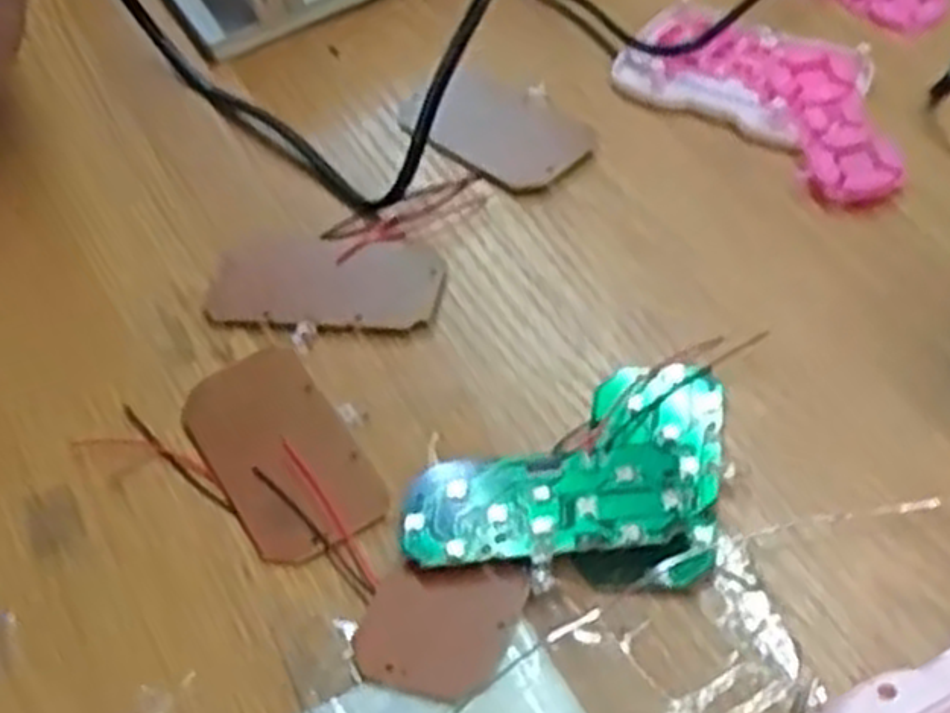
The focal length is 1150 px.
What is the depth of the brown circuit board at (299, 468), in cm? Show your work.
Endpoints: (228, 365), (337, 547)
True span ≈ 6.1 cm
Span in the image = sqrt((337 - 228)^2 + (547 - 365)^2) = 212 px
Depth = focal length * true span / span in the image = 1150 * 6.1 / 212 = 33.1 cm
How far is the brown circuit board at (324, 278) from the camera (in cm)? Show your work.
Endpoints: (212, 280), (444, 285)
True span ≈ 7.5 cm
Span in the image = sqrt((444 - 212)^2 + (285 - 280)^2) = 232 px
Depth = focal length * true span / span in the image = 1150 * 7.5 / 232 = 37.2 cm
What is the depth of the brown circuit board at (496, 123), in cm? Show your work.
Endpoints: (418, 90), (570, 173)
True span ≈ 6.1 cm
Span in the image = sqrt((570 - 418)^2 + (173 - 90)^2) = 173 px
Depth = focal length * true span / span in the image = 1150 * 6.1 / 173 = 40.5 cm
